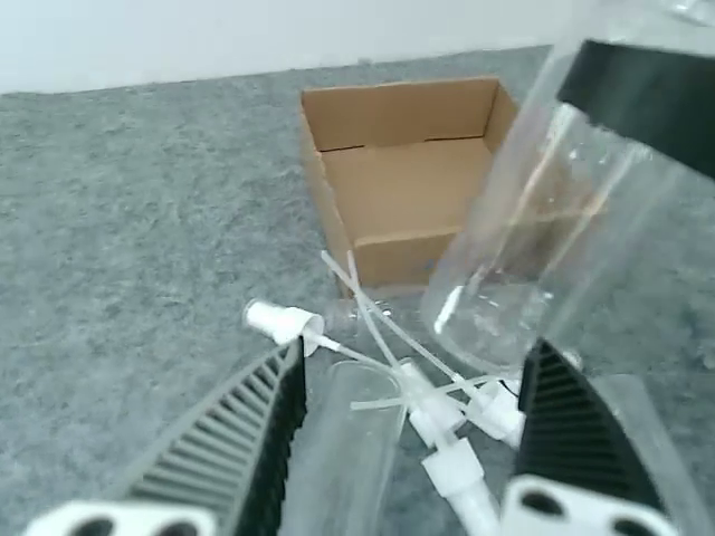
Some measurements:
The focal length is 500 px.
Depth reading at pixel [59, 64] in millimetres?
The picture puts pixel [59, 64] at a depth of 413 millimeters.
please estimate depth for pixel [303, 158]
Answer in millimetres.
The camera sees pixel [303, 158] at a depth of 378 millimeters.
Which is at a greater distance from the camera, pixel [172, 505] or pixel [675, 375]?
Ranking pixel [172, 505] and pixel [675, 375] by depth, the farther comes out as pixel [675, 375].
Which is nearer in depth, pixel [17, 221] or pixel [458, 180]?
Measured from the camera, the closer of pixel [17, 221] and pixel [458, 180] is pixel [17, 221].
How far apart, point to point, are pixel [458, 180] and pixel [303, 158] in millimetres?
The estimated distance from pixel [303, 158] to pixel [458, 180] is 119 millimeters.
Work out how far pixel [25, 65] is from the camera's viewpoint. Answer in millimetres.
In camera coordinates, pixel [25, 65] has a depth of 405 millimeters.
